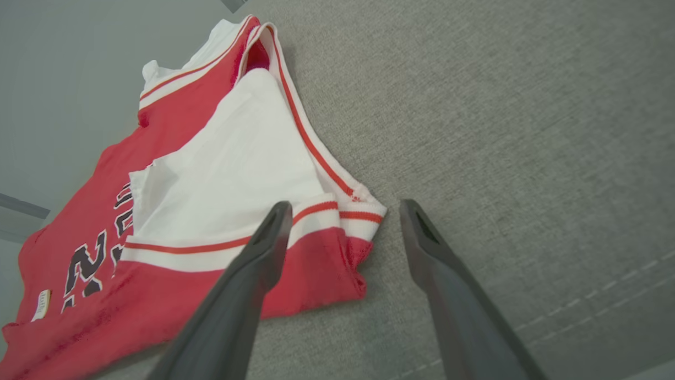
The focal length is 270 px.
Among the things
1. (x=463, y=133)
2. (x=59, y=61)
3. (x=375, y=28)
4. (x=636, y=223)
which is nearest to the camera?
(x=636, y=223)

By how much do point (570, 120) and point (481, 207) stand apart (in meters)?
0.044

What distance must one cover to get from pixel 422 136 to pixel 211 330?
0.344 ft

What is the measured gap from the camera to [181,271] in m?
0.166

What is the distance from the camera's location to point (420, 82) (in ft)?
0.422

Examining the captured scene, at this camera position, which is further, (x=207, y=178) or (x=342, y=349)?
(x=207, y=178)

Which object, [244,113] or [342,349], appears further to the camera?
[244,113]

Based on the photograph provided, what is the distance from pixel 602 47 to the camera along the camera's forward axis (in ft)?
0.317

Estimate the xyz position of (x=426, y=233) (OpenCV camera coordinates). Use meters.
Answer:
(0.030, 0.014, 0.091)

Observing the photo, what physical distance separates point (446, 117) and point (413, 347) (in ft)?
0.307

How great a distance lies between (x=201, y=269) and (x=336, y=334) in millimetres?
93

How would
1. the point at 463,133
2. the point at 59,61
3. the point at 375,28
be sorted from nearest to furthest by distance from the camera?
the point at 463,133, the point at 375,28, the point at 59,61

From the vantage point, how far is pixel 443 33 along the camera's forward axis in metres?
0.132

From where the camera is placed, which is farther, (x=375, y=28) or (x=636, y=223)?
(x=375, y=28)

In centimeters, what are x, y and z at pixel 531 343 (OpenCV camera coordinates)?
(6.1, 4.9, 8.4)

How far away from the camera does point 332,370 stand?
0.112 metres

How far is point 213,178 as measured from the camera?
0.593ft

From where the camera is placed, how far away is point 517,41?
0.113 m

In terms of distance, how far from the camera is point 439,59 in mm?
128

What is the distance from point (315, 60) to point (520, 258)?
0.154m

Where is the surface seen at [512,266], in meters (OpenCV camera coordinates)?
(0.060, 0.026, 0.092)

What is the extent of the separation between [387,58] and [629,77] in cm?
9.8

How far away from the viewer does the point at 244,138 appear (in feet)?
0.575
